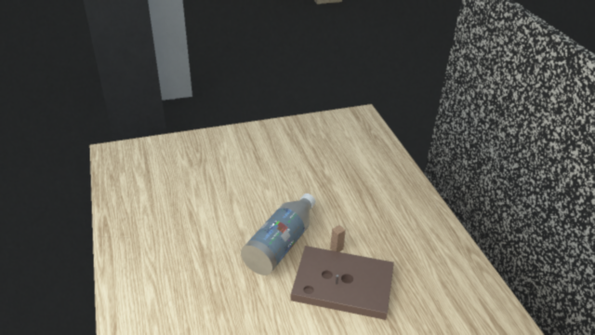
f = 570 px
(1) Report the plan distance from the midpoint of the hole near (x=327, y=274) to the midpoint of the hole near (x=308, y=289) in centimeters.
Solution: 4.9
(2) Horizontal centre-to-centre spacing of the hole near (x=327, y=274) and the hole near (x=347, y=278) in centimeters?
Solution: 3.7
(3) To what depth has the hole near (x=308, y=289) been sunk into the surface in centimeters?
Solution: 0.7
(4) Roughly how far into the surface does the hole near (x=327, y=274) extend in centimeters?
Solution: 0.9
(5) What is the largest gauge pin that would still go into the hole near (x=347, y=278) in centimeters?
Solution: 2.3
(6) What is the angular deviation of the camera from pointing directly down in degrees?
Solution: 52
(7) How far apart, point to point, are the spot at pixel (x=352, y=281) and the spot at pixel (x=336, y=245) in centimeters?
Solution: 8.9
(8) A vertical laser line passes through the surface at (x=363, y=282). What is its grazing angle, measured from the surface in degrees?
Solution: 90
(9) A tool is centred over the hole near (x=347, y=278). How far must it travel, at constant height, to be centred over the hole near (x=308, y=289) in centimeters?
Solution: 7.5
